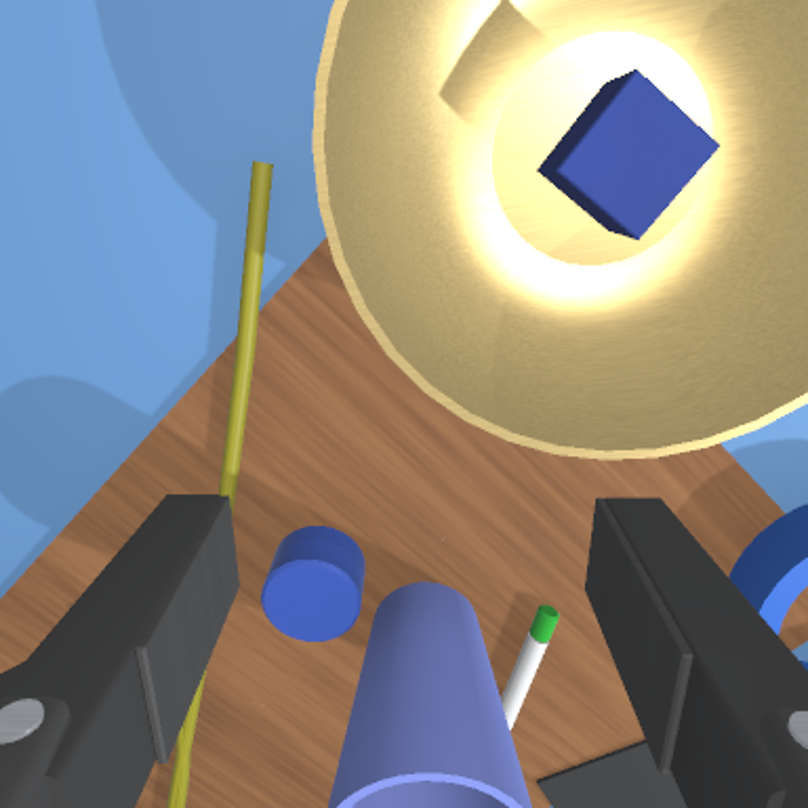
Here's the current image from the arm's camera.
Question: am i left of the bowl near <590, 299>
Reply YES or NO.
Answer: YES.

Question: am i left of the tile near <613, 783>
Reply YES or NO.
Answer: YES.

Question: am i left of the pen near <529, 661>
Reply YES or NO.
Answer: YES.

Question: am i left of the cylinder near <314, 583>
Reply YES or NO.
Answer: NO.

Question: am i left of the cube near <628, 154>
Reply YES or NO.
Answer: YES.

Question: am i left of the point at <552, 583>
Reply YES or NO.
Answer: YES.

